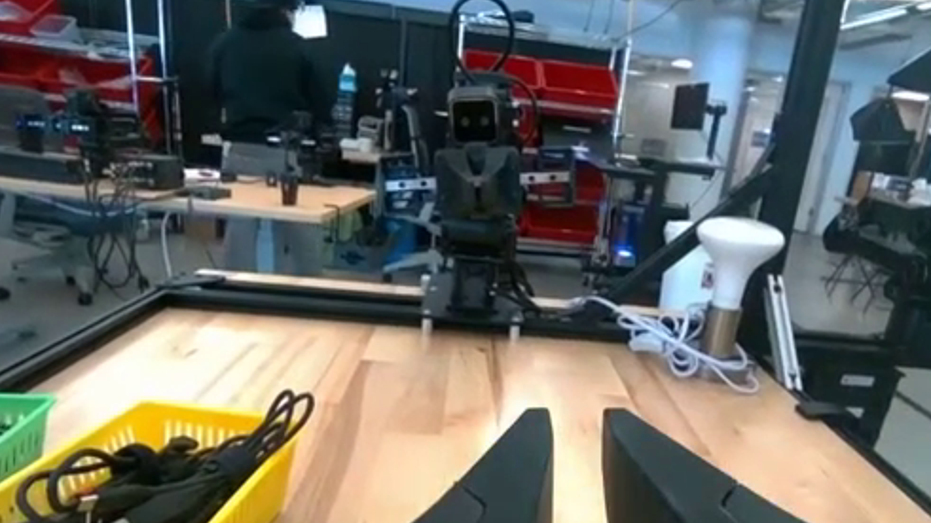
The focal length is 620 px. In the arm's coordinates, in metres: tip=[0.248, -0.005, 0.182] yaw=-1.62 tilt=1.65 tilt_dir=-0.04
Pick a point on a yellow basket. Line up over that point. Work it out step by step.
Yellow basket: at (124, 499)
Spot straight below the gripper: below the picture
Error right in the picture ~ -0.193 m
Error up in the picture ~ 0.165 m
Picture right, in the arm's axes = (cos(yaw), sin(yaw)) = (cos(-1.62), sin(-1.62)) = (-0.049, -0.999)
Picture up, in the arm's axes = (-sin(yaw), cos(yaw)) = (0.999, -0.049)
Move = error right * picture right + error up * picture up = -0.193 * (-0.049, -0.999) + 0.165 * (0.999, -0.049) = (0.174, 0.185) m
New position = tip + move = (0.248, -0.005) + (0.174, 0.185) = (0.422, 0.180) m
Distance to move = sqrt(0.174**2 + 0.185**2) = 0.254 m
Already lined up (within 0.02 m)? 0.254 >= 0.02, so no
